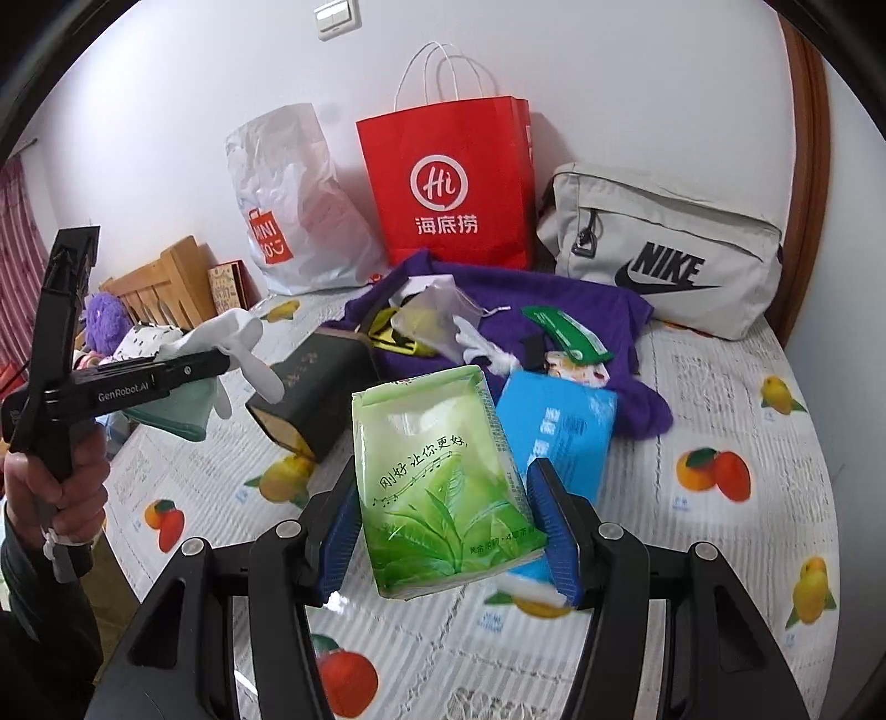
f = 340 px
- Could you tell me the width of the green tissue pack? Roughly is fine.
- 2 in
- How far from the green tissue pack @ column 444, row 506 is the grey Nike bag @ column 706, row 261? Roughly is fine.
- 17 in
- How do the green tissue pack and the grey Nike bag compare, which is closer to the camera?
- the green tissue pack
